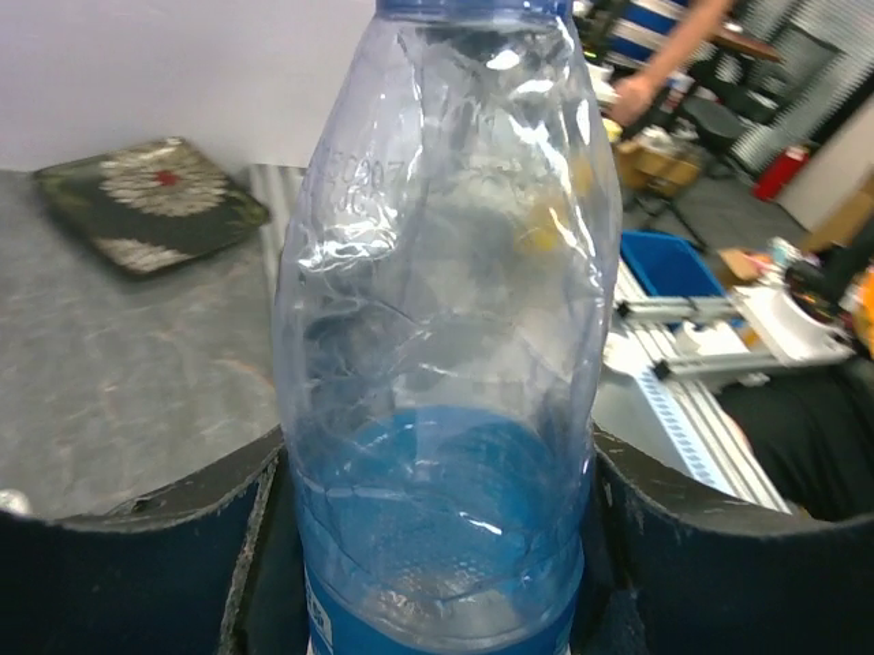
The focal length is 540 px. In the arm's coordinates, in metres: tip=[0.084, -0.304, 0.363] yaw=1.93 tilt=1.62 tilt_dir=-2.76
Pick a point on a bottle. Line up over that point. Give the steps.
Bottle: at (444, 341)
Where the gripper would land: below the image
Offset right in the image: about -0.018 m
Offset up in the image: about -0.037 m (measured in the arm's xy plane; from this camera angle, the point appears above the landing spot)
Image right, in the arm's axes = (cos(yaw), sin(yaw)) = (cos(1.93), sin(1.93)) = (-0.352, 0.936)
Image up, in the arm's axes = (-sin(yaw), cos(yaw)) = (-0.936, -0.352)
Move = offset right * image right + offset up * image up = -0.018 * (-0.352, 0.936) + (-0.037) * (-0.936, -0.352) = (0.041, -0.004) m
New position = tip + move = (0.084, -0.304) + (0.041, -0.004) = (0.125, -0.308) m
Length of the move = sqrt(0.041^2 + (-0.004)^2) = 0.041 m
Already lined up (within 0.02 m)? 0.041 >= 0.02, so no
